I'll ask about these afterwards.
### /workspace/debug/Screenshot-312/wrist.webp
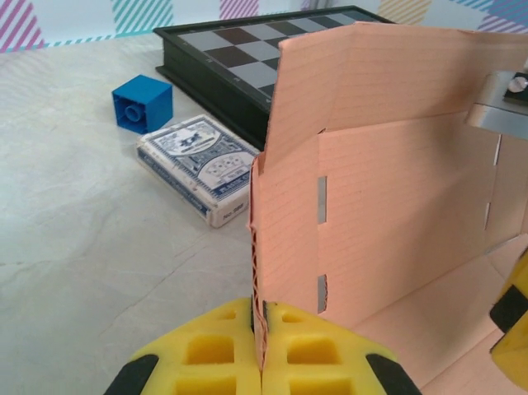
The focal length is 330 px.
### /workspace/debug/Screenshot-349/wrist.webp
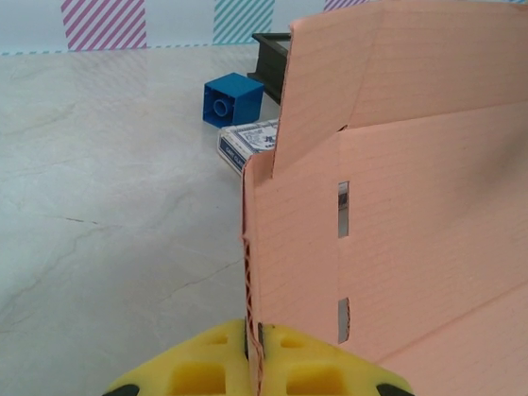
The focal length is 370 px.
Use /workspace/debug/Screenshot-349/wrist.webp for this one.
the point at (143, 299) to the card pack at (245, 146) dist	0.123 m
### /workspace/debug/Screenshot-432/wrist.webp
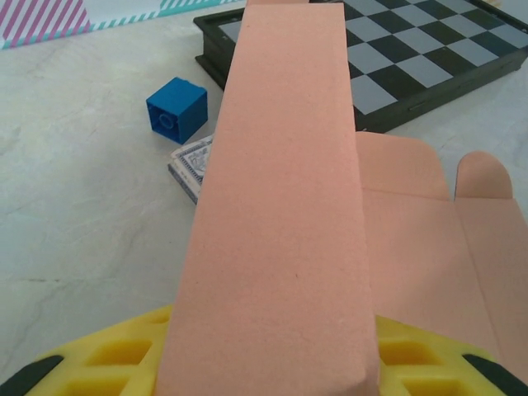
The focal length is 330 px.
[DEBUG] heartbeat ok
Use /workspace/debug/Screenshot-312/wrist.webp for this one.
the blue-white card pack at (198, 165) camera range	0.225 m
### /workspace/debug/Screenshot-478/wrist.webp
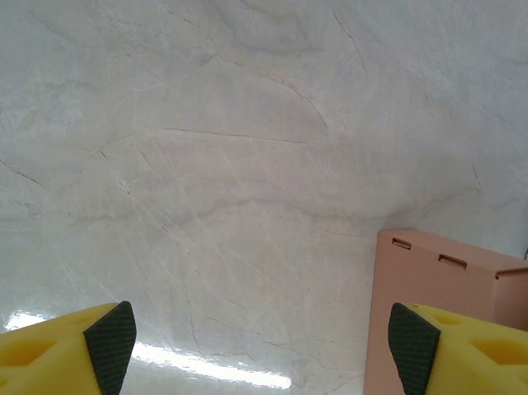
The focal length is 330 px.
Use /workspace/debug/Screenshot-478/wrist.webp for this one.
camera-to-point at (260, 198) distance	0.234 m
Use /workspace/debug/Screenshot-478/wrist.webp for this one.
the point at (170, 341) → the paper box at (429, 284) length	0.181 m
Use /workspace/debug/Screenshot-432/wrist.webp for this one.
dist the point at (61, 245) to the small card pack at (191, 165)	0.099 m
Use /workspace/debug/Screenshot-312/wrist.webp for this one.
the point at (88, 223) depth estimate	0.200 m
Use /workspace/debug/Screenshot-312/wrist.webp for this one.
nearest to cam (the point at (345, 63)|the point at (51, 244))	the point at (345, 63)
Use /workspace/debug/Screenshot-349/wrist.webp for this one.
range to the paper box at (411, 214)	0.146 m
